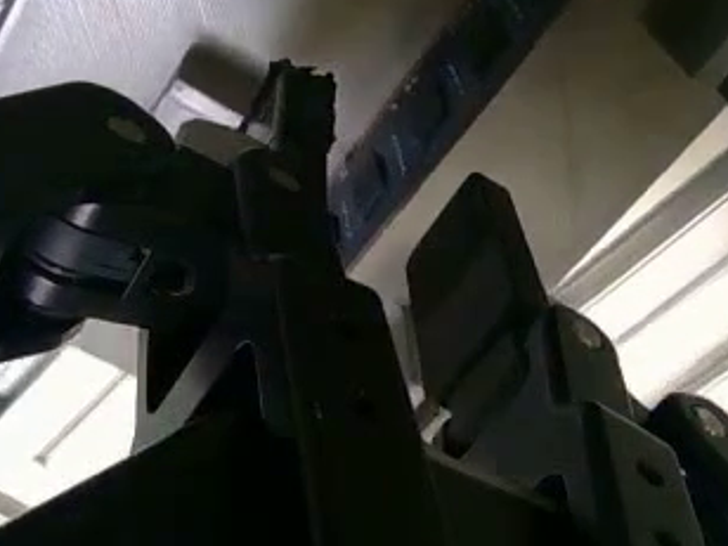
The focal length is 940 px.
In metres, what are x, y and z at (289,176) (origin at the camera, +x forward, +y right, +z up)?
(0.117, -0.009, 0.012)

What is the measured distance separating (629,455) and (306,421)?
35 millimetres

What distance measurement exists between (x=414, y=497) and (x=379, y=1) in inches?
4.12

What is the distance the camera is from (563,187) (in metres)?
0.180

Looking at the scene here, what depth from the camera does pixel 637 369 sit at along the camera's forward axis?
0.218 m

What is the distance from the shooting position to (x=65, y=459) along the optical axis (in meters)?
0.231

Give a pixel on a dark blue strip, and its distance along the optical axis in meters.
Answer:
(459, 72), 0.151 meters

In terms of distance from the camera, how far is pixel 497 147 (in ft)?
0.571

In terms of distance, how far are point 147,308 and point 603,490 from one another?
0.051 metres

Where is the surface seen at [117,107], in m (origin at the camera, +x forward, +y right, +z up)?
(0.107, -0.029, 0.019)

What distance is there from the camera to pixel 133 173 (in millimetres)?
102

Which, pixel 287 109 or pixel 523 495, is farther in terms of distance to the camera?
pixel 287 109

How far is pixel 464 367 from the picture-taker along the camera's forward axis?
124mm

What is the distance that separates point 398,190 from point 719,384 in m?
0.110

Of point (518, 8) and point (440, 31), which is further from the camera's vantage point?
point (440, 31)

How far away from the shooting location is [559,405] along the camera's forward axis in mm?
103

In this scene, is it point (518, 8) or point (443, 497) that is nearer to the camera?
point (443, 497)

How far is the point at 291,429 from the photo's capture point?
7.7cm
